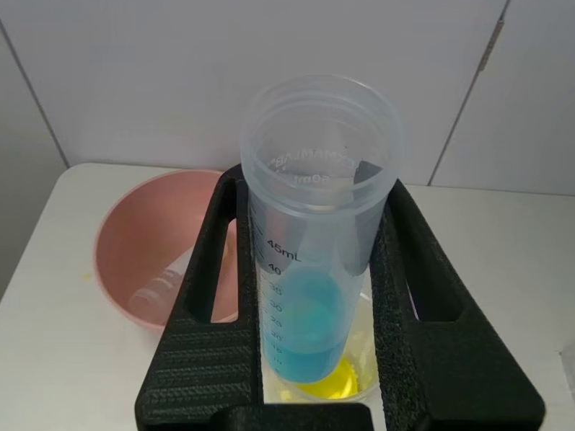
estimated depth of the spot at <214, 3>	13.5in
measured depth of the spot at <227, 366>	2.8in
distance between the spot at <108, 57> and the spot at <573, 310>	18.6in
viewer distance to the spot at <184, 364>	2.8in
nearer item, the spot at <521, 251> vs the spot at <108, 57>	the spot at <108, 57>
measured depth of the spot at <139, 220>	15.9in
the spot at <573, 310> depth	17.1in
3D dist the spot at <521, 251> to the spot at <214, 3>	14.5in
